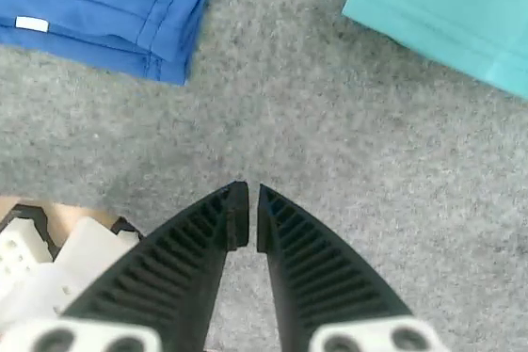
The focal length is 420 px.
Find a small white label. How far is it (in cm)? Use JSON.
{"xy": [31, 24], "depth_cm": 20.3}
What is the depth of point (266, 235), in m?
0.120
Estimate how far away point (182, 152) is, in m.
0.231
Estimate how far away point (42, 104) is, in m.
0.217
